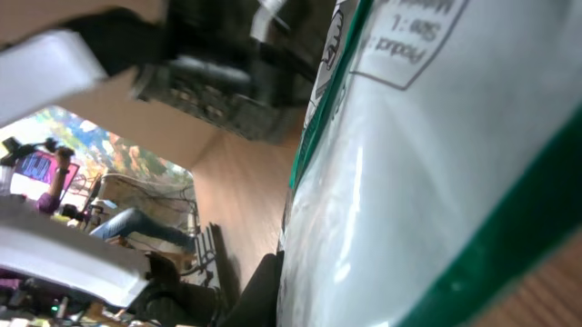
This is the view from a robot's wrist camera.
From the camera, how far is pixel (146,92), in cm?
49.8 centimetres
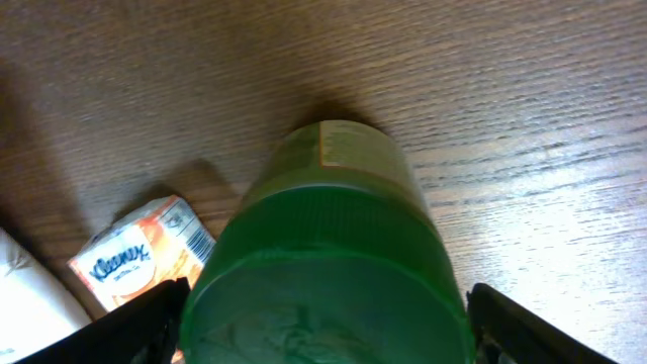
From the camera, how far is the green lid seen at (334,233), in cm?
7.0 centimetres
